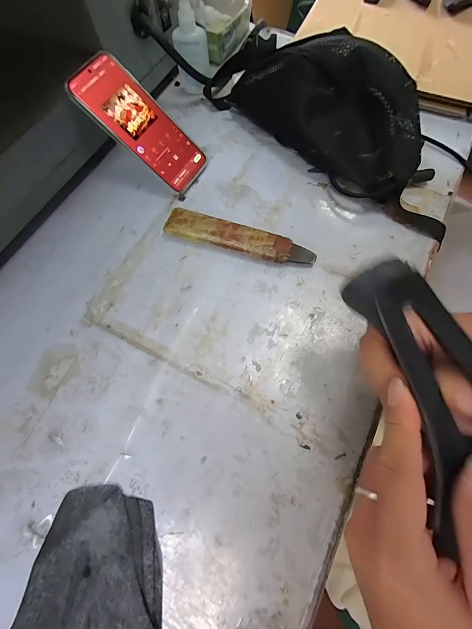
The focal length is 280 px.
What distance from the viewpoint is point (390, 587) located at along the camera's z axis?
13.8 cm

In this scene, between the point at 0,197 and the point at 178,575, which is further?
the point at 0,197

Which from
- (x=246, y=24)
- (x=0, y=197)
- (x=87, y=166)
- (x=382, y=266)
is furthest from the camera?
(x=246, y=24)

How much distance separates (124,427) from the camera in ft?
0.93

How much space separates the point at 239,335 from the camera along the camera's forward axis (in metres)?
0.31

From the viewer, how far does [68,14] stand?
30.3 centimetres

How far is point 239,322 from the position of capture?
12.47 inches

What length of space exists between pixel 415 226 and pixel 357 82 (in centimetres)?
18.5

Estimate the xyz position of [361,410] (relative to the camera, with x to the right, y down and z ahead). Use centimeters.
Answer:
(12.9, 9.8, 28.0)

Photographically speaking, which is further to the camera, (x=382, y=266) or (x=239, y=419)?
(x=239, y=419)

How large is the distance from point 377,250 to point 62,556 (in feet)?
1.45

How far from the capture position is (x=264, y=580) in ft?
0.79

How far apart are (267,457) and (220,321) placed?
0.15 m

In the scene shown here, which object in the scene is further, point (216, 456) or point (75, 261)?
point (75, 261)

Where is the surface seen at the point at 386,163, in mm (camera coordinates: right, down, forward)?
(181, -182, 327)

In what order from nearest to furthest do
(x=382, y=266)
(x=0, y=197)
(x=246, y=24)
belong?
1. (x=382, y=266)
2. (x=0, y=197)
3. (x=246, y=24)

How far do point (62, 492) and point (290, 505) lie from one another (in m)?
0.21

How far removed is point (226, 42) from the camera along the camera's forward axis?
0.45 m

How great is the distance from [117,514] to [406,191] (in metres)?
0.50

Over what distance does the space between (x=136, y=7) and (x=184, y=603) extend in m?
0.63

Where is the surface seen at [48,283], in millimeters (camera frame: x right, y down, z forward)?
(-230, -39, 341)

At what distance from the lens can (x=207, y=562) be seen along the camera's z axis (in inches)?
9.55

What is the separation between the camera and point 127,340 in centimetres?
31.2
